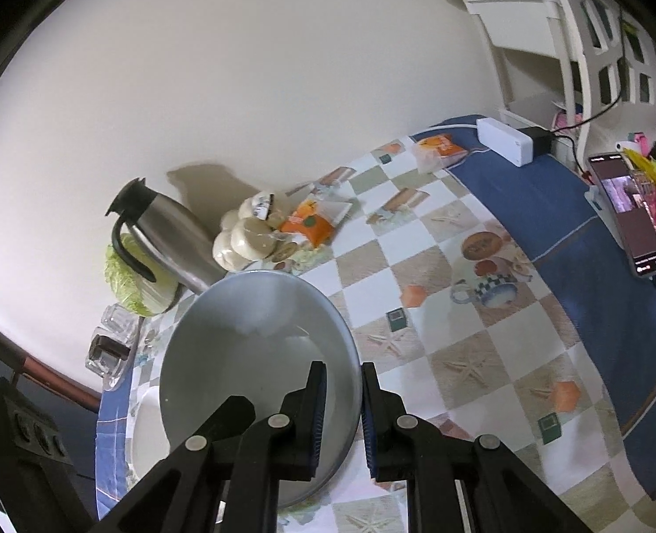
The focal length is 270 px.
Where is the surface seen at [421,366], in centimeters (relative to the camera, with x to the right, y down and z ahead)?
(9.2, 9.7, 24.2)

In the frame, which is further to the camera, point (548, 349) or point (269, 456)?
point (548, 349)

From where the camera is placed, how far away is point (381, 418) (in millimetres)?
72

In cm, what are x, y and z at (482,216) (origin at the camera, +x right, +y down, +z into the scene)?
(19.8, -7.0, 30.8)

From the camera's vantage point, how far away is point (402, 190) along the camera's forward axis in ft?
1.370

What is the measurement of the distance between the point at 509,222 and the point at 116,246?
60.0cm

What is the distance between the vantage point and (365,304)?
32.0 centimetres

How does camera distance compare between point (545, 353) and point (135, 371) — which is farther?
point (135, 371)

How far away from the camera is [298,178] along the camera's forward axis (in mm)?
558

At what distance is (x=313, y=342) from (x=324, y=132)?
472mm

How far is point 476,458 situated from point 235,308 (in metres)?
0.143

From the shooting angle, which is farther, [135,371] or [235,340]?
[135,371]

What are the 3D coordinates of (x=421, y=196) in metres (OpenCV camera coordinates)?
(0.140, -0.109, 0.386)

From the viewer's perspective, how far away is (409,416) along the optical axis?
2.82 inches

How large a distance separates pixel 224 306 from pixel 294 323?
45 mm

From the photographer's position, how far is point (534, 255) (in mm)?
243

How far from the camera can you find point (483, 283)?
0.850 feet

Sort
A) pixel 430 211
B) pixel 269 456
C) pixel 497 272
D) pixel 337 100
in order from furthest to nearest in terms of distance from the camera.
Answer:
pixel 337 100 → pixel 430 211 → pixel 497 272 → pixel 269 456

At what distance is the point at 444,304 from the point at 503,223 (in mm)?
138

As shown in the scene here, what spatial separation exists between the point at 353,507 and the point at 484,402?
0.524 ft

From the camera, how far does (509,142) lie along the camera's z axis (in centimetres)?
32.1

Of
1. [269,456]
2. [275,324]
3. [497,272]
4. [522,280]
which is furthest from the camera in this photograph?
[497,272]

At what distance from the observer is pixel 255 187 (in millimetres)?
556
